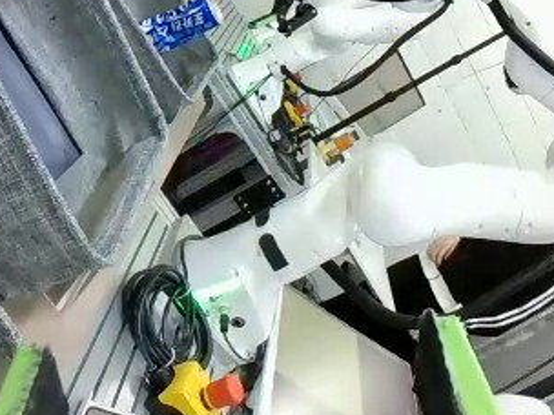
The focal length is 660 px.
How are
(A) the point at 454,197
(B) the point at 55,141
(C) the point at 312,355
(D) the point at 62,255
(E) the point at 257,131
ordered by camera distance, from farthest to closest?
(E) the point at 257,131 → (C) the point at 312,355 → (A) the point at 454,197 → (B) the point at 55,141 → (D) the point at 62,255

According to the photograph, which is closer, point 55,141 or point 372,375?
point 55,141

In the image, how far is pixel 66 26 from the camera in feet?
1.947

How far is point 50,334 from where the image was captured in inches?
17.94

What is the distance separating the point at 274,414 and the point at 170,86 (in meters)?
0.519

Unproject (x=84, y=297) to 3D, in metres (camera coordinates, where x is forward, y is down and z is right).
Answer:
(0.520, 0.075, -0.156)

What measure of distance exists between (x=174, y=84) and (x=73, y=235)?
37.3 cm

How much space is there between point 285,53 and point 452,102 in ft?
5.852

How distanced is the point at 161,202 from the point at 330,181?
0.296 meters

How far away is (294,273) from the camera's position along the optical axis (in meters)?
0.979

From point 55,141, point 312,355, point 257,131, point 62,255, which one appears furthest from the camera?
point 257,131

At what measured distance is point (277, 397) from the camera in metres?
0.998

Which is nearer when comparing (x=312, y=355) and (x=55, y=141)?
(x=55, y=141)

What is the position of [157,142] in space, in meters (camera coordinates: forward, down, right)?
(0.611, -0.061, -0.112)

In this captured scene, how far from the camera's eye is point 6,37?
1.864ft

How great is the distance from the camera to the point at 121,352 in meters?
0.776

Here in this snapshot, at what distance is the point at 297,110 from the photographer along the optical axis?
2381 millimetres

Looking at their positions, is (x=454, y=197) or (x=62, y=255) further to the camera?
(x=454, y=197)

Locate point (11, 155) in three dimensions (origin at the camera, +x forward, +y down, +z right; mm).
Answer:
(352, -29, -150)

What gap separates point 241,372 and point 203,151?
119.4cm

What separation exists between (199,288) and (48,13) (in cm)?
50.3

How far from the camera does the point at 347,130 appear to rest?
108.90 inches

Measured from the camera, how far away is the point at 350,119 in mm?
2733
